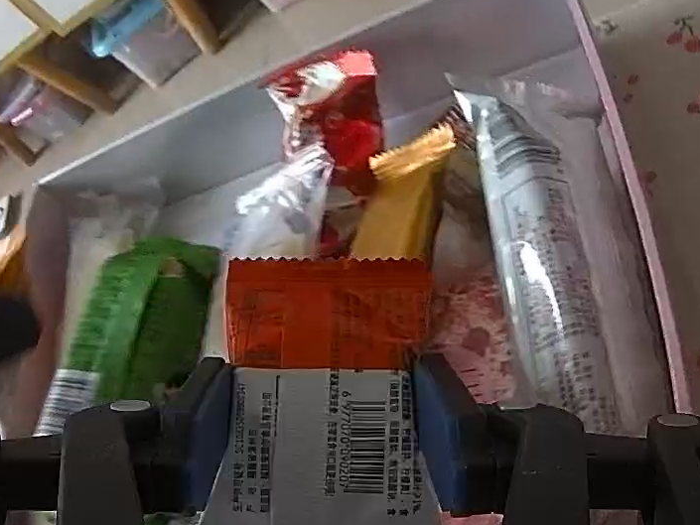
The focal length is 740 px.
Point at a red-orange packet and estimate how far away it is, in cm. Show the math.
Position in the image: (293, 314)
Edge pixels: (225, 314), (428, 314)
Span in pixels = 428 − 225 = 203 px
Actual span ≈ 3.7 cm
Depth = focal length × actual span / span in pixels = 740 × 3.7 / 203 = 13.5 cm
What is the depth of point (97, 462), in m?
0.079
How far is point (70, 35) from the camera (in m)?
1.112
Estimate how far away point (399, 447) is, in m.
0.122
